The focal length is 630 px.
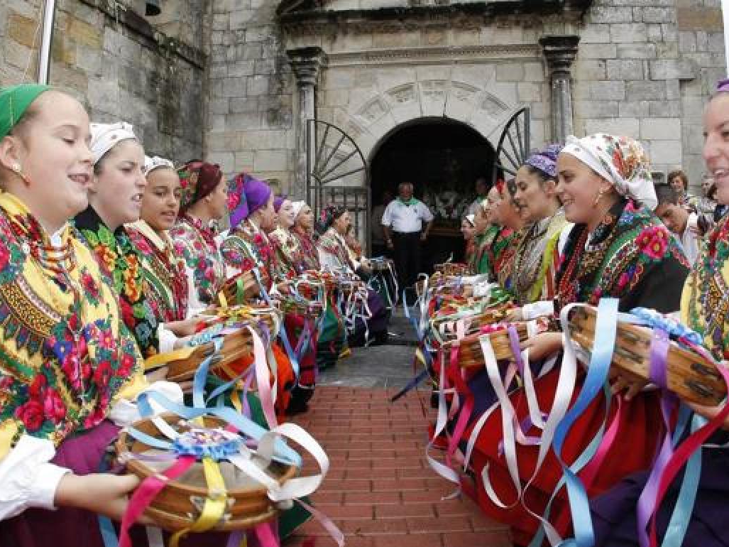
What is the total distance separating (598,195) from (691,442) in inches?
56.7

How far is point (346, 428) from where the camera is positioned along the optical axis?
4.56 m

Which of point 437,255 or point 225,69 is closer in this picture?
point 225,69

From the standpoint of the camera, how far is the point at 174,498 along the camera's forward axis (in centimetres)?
127

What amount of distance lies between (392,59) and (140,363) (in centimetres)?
914

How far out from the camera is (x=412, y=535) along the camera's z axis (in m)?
2.77

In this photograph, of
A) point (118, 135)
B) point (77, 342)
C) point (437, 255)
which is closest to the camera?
point (77, 342)

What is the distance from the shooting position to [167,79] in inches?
391

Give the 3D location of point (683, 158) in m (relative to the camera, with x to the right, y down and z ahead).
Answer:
(5.04, -1.81, 9.78)

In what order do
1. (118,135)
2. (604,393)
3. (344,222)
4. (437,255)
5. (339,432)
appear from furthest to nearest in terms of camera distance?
(437,255), (344,222), (339,432), (118,135), (604,393)

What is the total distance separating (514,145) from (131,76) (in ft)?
18.1

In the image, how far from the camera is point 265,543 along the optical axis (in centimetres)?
143

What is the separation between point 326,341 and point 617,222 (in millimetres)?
4349

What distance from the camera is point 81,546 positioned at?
5.11 feet

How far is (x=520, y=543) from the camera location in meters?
2.48

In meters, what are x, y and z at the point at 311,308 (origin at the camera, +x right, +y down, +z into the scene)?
(-0.40, 0.27, 4.81)

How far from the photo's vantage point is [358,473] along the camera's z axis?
3.60 metres

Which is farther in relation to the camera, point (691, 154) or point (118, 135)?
point (691, 154)

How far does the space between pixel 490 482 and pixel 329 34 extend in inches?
369

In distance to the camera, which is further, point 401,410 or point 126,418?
point 401,410

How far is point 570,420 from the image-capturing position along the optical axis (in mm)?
1805

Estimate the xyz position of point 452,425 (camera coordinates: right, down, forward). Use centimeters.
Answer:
(48, 82, 342)

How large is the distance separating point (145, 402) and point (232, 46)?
10186 mm
